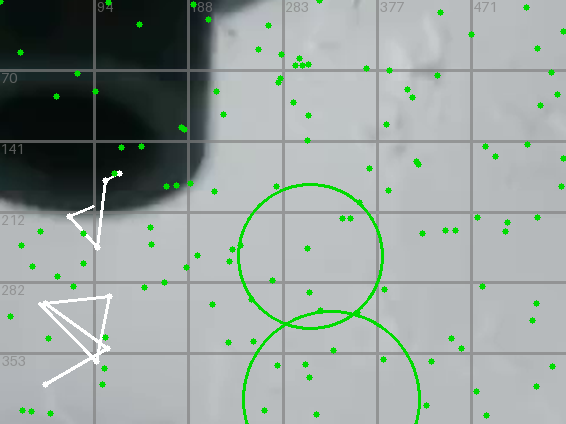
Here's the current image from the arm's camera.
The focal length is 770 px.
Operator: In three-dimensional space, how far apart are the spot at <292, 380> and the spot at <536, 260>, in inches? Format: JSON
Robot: {"estimate_in": 3.6}
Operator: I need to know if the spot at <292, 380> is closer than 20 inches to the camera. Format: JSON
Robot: {"estimate": true}
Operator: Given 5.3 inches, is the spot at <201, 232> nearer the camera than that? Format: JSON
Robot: {"estimate": false}
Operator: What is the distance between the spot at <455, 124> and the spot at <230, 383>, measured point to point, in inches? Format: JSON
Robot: {"estimate_in": 4.5}
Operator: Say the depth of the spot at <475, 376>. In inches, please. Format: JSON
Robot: {"estimate_in": 10.6}
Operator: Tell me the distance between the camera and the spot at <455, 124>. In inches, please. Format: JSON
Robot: {"estimate_in": 10.1}
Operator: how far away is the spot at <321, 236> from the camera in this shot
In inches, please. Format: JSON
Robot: {"estimate_in": 10.1}
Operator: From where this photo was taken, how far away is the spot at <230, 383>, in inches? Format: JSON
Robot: {"estimate_in": 10.3}
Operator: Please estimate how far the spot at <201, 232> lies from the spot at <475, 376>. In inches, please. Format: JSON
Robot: {"estimate_in": 4.1}
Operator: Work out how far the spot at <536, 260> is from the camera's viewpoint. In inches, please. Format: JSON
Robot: {"estimate_in": 10.4}
